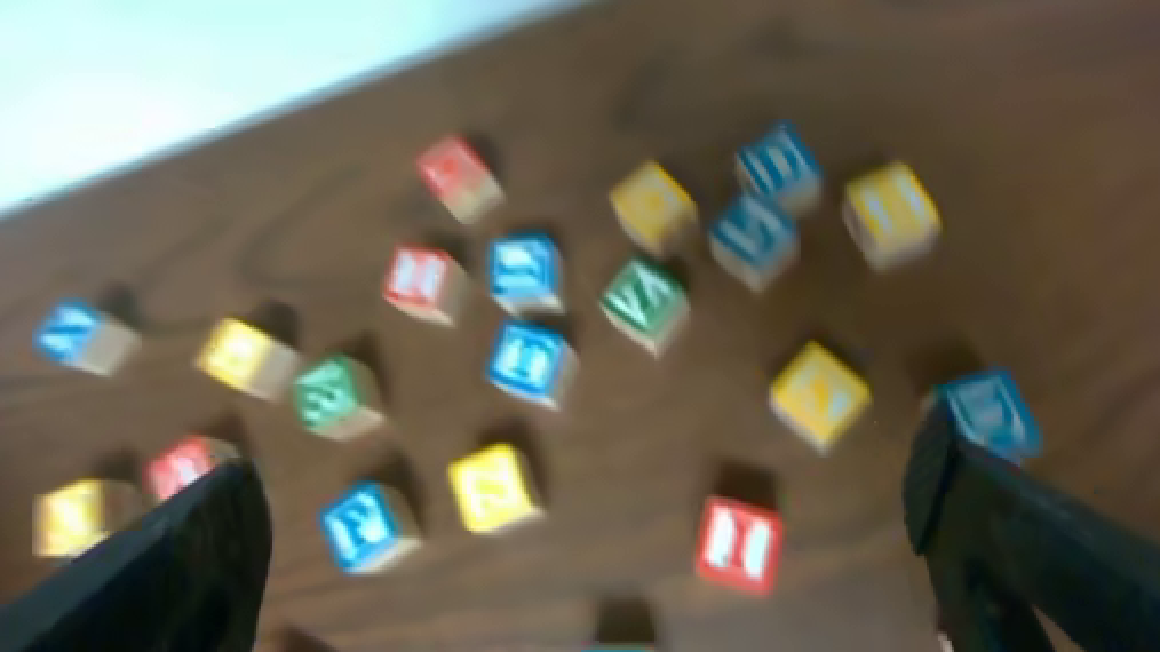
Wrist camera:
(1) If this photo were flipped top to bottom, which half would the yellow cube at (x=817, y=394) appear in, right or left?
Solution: Right.
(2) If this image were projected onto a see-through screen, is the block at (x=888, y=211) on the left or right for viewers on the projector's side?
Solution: Right.
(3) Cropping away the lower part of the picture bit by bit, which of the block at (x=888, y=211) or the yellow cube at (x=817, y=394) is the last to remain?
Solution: The block.
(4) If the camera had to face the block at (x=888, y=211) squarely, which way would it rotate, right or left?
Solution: Right.
